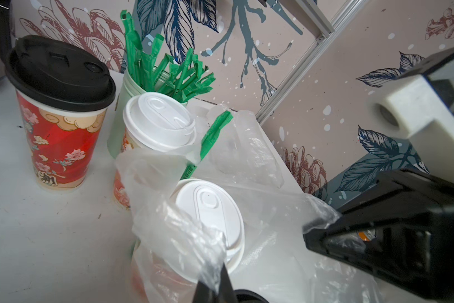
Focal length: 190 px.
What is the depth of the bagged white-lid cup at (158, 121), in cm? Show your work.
True size ≈ 8.5 cm
Edge pixels: (126, 104), (194, 140)
Apparent size = √((194 - 126)² + (140 - 104)²) = 77 px
Distance from the camera = focal length · true size / apparent size = 190 · 8.5 / 77 = 21.0 cm
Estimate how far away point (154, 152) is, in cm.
20.2
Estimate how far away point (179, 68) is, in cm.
32.2
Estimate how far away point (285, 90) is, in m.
0.858
